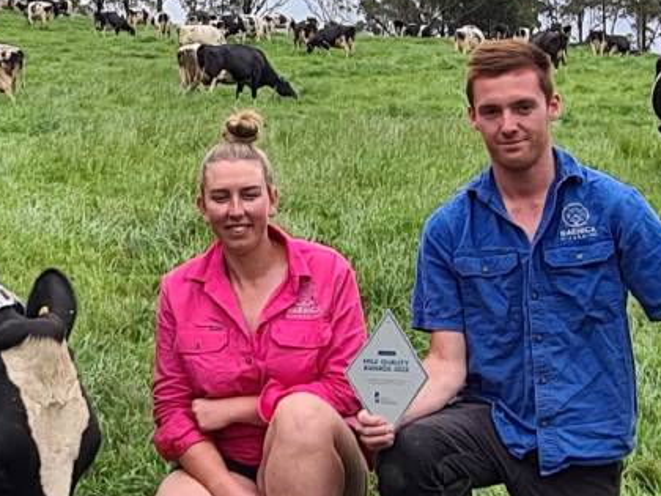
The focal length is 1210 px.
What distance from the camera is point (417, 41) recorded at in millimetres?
43888

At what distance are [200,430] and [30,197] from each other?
618 centimetres

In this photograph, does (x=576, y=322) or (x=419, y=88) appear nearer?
(x=576, y=322)

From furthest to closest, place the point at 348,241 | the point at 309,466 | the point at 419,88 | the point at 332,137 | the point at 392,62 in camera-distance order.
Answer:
the point at 392,62 → the point at 419,88 → the point at 332,137 → the point at 348,241 → the point at 309,466

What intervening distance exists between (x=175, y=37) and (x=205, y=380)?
38865 mm

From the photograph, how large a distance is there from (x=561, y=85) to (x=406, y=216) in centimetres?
1507

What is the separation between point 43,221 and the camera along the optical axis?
28.2 ft

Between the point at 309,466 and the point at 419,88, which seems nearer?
the point at 309,466

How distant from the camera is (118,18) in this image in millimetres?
44141

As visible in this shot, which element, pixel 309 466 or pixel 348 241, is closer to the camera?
pixel 309 466

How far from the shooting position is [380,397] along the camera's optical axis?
11.0ft

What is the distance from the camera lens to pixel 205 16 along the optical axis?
47112 mm

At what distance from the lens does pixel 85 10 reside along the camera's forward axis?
6007 centimetres

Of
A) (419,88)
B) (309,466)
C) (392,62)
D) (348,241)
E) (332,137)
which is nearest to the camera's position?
(309,466)

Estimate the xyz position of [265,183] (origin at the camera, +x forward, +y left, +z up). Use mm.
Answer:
(3707, 204, 198)

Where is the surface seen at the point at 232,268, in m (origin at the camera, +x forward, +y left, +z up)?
(3.85, 0.32, -0.07)

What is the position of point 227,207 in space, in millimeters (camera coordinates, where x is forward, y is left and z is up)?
(3625, 313, 123)

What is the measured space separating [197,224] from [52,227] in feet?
3.36

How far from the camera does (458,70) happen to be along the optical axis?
27071 millimetres

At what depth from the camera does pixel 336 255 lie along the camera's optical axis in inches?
156

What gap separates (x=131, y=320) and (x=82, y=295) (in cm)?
54

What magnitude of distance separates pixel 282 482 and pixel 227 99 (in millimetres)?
18010

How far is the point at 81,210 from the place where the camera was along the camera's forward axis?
9079 mm
